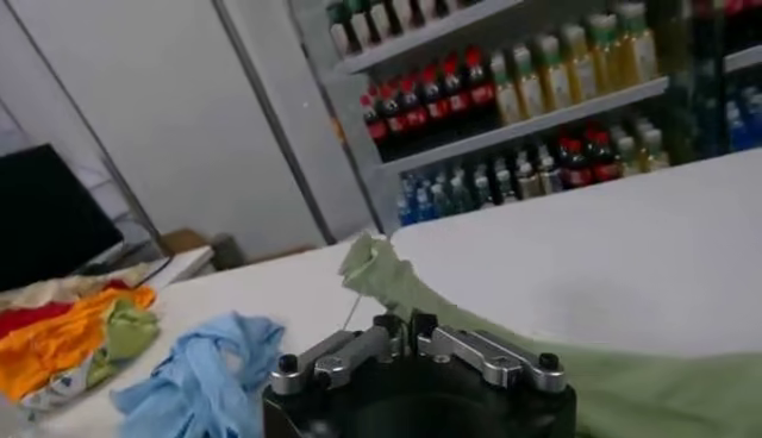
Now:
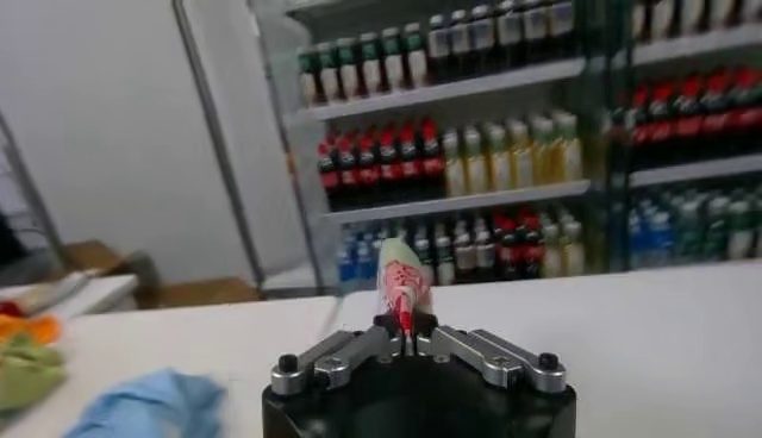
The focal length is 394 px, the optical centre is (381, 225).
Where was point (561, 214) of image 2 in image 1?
[637, 124]
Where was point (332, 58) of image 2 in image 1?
[360, 2]
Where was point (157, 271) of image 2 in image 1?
[240, 248]
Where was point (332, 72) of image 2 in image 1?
[362, 16]
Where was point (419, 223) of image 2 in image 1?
[477, 160]
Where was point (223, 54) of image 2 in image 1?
[259, 27]
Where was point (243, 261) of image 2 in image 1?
[314, 228]
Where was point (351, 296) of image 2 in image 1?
[399, 232]
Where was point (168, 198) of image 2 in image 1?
[237, 178]
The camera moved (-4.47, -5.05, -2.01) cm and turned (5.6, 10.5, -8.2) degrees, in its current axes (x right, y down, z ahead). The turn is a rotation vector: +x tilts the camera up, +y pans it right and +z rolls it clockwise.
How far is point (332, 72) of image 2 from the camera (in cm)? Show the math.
Match in image 1: (362, 16)
Lens distortion: small
With the camera's turn undone = (362, 16) rotated by (-5.6, -10.5, 8.2) degrees = (318, 54)
Parallax in y = 54 - 72 = -18 px
Pixels from centre = 54 - 225 = -171 px
Depth = (focal length * move down - pixels from centre * move ahead) / parallax = (394 * (-5.05) - (-171) * (-2.01)) / (-18) = (-1989.7 - 343.71) / (-18) = -2333.41 / (-18) = 129.6 cm
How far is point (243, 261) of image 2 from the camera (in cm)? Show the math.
Match in image 1: (314, 228)
Lens distortion: small
With the camera's turn undone = (314, 228) rotated by (-5.6, -10.5, 8.2) degrees = (234, 252)
Parallax in x = 234 - 243 = -9 px, too small to triangulate
Depth by eye ≈ 224.0 cm
